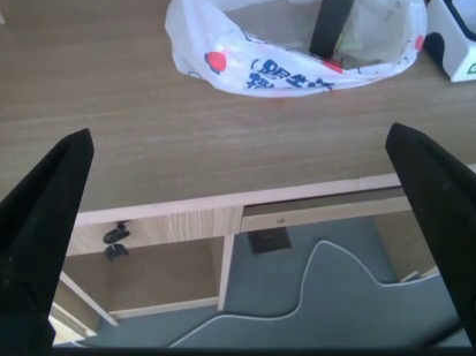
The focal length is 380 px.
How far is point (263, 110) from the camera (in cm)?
45.9
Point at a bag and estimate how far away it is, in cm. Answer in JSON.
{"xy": [242, 12], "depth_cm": 53.3}
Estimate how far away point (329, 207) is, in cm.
48.6
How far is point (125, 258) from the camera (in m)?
0.931
